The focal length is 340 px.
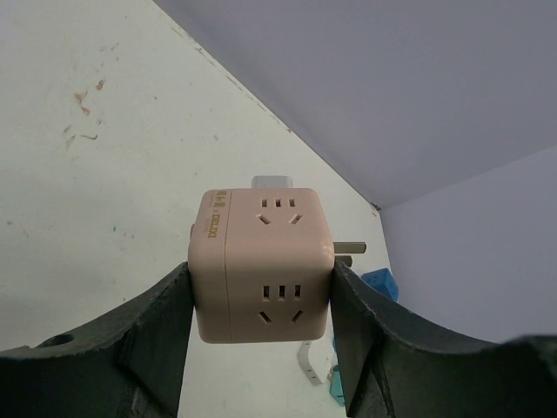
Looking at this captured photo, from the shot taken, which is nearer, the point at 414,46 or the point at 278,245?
the point at 278,245

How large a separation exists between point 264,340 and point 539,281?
2.770ft

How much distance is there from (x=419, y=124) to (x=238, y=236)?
0.72m

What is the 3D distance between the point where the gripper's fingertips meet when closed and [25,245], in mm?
200

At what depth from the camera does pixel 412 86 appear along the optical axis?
655mm

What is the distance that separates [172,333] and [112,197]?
0.781 feet

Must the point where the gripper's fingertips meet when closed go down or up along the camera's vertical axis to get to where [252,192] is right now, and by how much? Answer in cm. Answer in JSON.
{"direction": "up", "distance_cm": 3.3}

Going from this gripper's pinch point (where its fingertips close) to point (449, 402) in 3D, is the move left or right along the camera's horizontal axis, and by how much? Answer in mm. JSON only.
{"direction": "right", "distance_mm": 35}

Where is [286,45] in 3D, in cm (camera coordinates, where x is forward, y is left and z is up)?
(57.1, -0.4, 28.1)

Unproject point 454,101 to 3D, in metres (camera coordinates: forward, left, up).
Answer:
(0.691, -0.350, 0.227)

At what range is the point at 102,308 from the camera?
0.883 ft

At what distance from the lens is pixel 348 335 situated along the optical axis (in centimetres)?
11.7

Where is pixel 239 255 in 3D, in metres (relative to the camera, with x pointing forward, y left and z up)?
(0.126, 0.016, -0.016)

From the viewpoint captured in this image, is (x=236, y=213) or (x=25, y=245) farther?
(x=25, y=245)

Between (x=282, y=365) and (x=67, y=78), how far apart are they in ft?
1.28

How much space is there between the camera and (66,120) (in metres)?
0.30

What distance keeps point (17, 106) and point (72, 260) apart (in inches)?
5.21

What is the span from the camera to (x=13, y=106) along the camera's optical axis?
0.877 ft

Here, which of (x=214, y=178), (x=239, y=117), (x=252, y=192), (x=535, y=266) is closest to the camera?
(x=252, y=192)

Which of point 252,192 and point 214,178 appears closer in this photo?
point 252,192

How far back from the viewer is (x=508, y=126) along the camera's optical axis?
0.77m

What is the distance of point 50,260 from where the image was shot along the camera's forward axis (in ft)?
0.82

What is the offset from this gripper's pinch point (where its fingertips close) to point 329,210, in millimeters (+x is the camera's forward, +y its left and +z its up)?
(555, -102, 28)

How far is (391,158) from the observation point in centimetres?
83.9

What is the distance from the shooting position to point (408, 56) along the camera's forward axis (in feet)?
1.96

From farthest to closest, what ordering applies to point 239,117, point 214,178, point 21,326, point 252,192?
1. point 239,117
2. point 214,178
3. point 21,326
4. point 252,192

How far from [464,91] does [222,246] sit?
0.71 m
